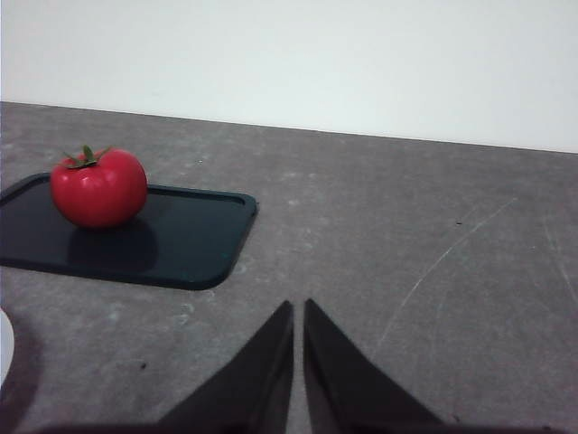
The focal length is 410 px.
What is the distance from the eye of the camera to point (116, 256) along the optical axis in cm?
35.5

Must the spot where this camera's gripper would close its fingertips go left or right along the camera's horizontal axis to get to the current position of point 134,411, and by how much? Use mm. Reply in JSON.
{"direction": "left", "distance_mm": 94}

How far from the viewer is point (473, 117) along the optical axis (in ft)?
2.21

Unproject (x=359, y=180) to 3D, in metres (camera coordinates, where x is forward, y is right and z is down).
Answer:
(0.537, 0.084, -0.047)

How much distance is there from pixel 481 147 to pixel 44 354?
26.14 inches

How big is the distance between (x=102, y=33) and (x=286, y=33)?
0.30 meters

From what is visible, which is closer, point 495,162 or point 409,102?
point 495,162

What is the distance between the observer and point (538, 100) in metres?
0.65

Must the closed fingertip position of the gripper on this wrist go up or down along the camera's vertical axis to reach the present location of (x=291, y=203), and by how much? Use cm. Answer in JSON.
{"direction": "up", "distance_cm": 4.3}

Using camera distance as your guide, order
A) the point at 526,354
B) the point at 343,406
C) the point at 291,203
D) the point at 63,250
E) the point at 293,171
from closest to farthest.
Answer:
the point at 343,406
the point at 526,354
the point at 63,250
the point at 291,203
the point at 293,171

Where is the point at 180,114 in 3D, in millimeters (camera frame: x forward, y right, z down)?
(724, -206, -180)

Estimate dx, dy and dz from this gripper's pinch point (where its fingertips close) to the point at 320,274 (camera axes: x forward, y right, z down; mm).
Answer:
(234, 20, 22)

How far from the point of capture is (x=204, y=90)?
0.70 m

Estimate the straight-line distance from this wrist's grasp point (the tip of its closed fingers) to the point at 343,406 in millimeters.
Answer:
53

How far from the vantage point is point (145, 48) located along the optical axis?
676 millimetres

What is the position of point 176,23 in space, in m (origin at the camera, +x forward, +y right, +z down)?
(0.653, -0.191, -0.307)

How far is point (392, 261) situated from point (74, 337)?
26.4cm

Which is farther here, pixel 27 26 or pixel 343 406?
pixel 27 26

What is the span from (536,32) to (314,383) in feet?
2.27

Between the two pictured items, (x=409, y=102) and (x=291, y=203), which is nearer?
(x=291, y=203)

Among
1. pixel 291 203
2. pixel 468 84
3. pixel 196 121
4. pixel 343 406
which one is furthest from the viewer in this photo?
pixel 196 121

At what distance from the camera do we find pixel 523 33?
0.61 meters

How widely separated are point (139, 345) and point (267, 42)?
52.6 centimetres

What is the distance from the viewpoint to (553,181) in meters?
0.57

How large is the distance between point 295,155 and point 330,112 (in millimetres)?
144

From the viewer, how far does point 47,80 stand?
2.365 ft

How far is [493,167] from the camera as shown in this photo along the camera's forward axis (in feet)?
1.99
